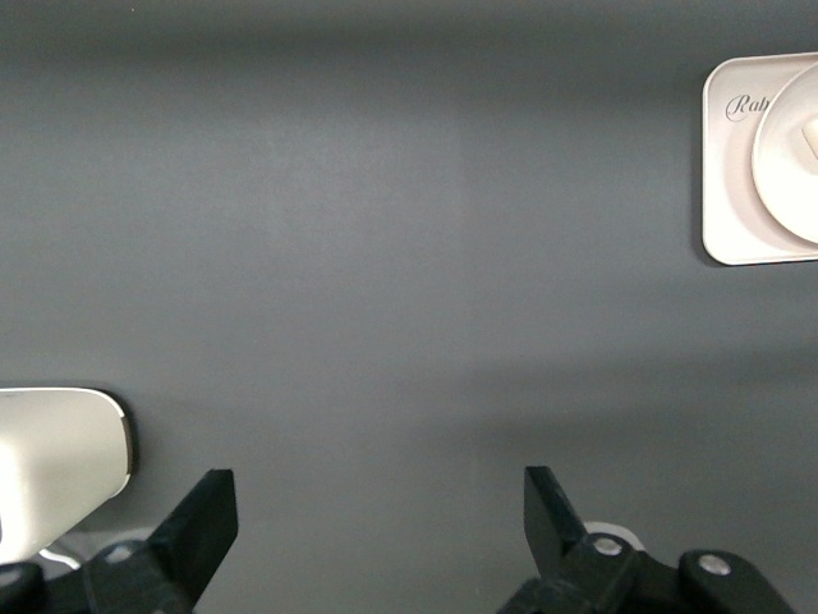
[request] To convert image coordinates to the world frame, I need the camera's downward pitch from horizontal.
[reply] about 84°
